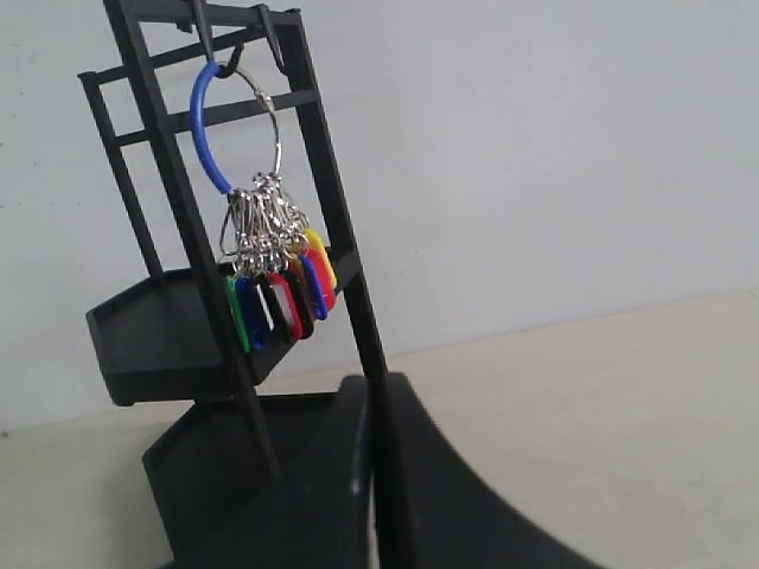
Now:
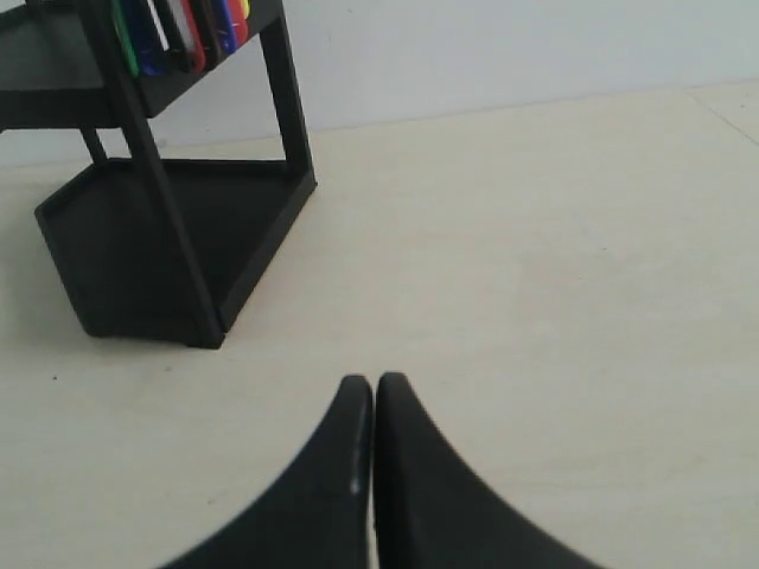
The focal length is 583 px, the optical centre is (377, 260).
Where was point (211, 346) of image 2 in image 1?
out of view
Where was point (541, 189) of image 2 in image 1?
[623, 405]
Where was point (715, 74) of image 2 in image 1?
out of view
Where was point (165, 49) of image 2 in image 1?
[271, 328]
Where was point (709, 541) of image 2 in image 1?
out of view
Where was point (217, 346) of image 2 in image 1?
out of view
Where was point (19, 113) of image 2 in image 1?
[149, 388]
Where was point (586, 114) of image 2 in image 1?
[655, 322]
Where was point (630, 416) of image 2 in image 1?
out of view
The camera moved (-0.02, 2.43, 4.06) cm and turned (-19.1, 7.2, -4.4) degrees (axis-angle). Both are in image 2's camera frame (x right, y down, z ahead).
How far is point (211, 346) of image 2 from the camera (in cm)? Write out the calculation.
Match in image 1: out of view, so can't triangulate
Depth ≈ 40.3 cm
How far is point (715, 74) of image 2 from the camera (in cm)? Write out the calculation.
Match in image 1: out of view, so can't triangulate
Depth ≈ 66.1 cm
